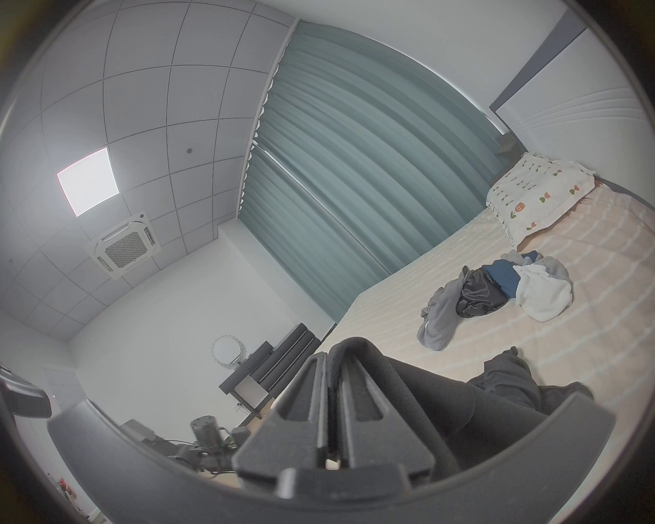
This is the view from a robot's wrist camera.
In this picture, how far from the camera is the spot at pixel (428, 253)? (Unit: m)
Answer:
1.24
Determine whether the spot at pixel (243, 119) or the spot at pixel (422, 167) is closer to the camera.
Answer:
spot at pixel (422, 167)
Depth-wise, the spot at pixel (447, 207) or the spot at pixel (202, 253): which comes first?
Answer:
spot at pixel (447, 207)
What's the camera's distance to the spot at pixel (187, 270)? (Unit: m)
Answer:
2.69
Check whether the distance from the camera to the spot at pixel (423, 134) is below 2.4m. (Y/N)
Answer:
Y
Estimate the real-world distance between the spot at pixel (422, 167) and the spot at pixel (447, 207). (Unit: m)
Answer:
0.40
